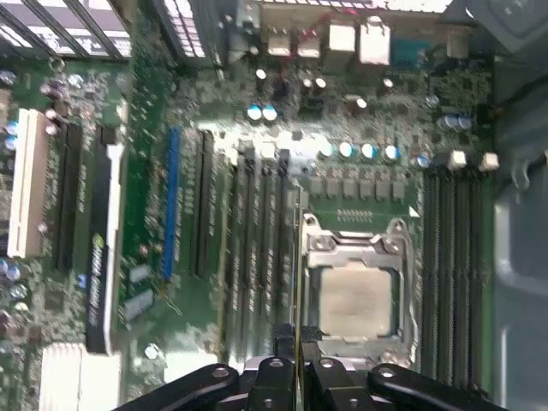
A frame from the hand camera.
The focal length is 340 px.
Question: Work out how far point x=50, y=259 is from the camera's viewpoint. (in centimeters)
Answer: Approx. 20.6 cm

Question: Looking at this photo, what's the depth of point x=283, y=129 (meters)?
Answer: Approx. 0.215 m

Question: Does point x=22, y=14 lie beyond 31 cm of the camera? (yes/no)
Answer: No

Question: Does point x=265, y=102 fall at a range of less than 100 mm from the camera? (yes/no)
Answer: No

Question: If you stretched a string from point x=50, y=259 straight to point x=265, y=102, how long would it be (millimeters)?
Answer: Approx. 165 mm

